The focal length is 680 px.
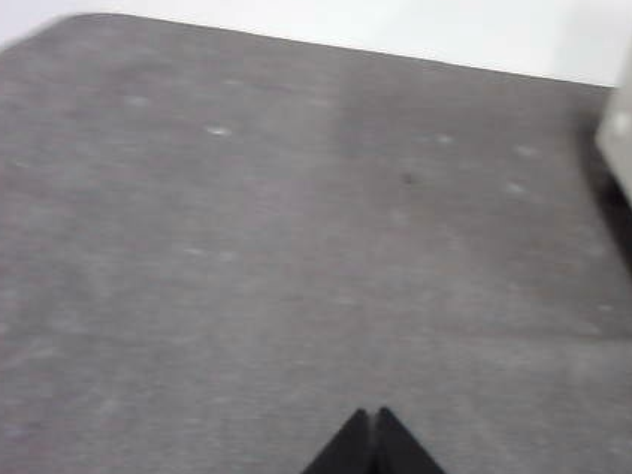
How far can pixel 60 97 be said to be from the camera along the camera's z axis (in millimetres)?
534

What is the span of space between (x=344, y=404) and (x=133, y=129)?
0.975 feet

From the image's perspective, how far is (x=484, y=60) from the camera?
28.00 inches

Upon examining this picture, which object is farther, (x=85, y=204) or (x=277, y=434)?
(x=85, y=204)

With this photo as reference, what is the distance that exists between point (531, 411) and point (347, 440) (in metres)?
0.212

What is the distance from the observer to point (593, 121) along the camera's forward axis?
0.611 meters

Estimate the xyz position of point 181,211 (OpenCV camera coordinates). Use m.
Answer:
(-0.079, -0.015, 0.410)

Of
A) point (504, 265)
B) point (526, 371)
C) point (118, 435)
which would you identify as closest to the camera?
point (118, 435)

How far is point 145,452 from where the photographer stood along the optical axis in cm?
25.9

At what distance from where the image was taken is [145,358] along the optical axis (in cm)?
30.2

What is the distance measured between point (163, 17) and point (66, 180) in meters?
0.350

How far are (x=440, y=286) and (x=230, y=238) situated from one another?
0.121 m

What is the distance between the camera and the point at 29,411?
273mm

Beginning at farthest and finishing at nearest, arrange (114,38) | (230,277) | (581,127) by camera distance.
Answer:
(114,38) > (581,127) > (230,277)

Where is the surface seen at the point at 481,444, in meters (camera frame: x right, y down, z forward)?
(0.068, 0.086, 0.273)

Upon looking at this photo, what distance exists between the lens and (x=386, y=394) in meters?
0.294

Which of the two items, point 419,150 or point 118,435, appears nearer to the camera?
point 118,435

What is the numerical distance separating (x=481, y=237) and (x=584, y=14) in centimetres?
38.0

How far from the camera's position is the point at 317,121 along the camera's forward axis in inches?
21.55

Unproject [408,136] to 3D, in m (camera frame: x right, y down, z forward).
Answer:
(0.074, -0.080, 0.543)

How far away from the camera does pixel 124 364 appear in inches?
11.75

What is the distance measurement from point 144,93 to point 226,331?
300 millimetres

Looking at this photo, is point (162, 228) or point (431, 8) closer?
point (162, 228)
